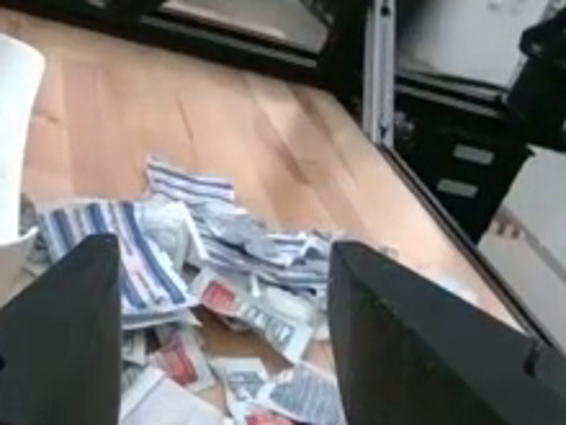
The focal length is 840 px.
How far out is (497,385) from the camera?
0.241ft

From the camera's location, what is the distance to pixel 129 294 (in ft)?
1.28

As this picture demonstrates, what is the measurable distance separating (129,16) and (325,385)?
1.600ft

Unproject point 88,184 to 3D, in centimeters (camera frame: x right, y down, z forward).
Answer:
(-12.1, -1.8, 50.8)

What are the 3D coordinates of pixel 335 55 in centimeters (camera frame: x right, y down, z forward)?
(5.1, -16.1, 85.9)

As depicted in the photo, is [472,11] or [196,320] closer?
[196,320]

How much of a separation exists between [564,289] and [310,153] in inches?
90.24

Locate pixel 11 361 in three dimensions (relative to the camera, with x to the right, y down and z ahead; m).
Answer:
(-0.023, 0.013, 0.070)

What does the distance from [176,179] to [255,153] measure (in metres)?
0.12

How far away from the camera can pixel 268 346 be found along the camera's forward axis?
1.373 ft

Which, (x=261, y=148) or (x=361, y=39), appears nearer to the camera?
(x=261, y=148)

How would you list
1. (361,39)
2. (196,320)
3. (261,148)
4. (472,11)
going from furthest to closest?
(472,11) > (361,39) > (261,148) > (196,320)

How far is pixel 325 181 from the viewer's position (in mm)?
655

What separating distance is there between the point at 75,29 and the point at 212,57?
14.0cm

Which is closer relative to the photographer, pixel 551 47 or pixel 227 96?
pixel 227 96

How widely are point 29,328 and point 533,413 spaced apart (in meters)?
0.04

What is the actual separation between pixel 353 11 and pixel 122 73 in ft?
0.88

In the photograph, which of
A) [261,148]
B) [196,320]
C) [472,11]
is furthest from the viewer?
[472,11]

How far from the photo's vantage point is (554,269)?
2867 mm

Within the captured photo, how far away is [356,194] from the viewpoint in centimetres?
65.7

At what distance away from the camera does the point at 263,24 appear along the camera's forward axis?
2.915 ft

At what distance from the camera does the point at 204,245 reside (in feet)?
1.50

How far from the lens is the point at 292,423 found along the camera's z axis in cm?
37.1
